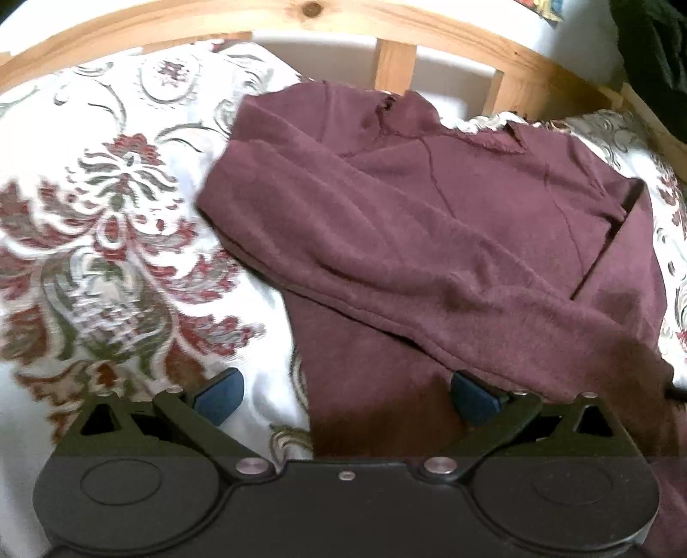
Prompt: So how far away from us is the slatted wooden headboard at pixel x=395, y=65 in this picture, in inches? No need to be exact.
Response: 12 in

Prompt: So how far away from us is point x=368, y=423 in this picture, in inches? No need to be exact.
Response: 6 in

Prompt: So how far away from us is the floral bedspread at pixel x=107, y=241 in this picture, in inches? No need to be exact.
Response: 5 in

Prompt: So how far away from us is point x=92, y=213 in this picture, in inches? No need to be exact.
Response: 5 in

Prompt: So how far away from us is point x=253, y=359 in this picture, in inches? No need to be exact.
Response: 6 in

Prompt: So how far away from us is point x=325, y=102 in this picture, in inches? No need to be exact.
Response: 10 in

